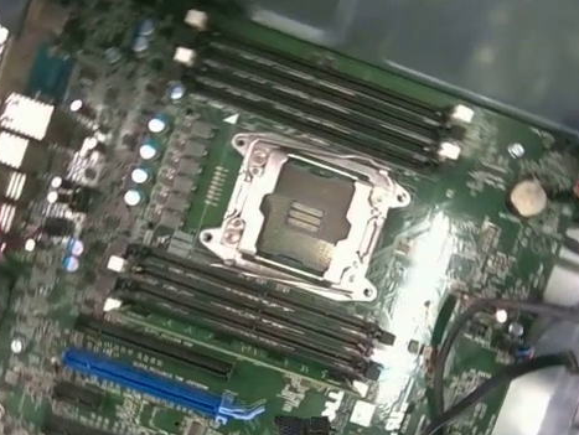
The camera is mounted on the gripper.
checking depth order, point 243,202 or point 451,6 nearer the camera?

That would be point 451,6.

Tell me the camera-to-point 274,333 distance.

27 centimeters.

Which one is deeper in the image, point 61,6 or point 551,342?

It's point 551,342.

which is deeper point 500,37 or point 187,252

It's point 187,252.

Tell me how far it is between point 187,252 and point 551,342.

Somewhere around 22 centimeters.

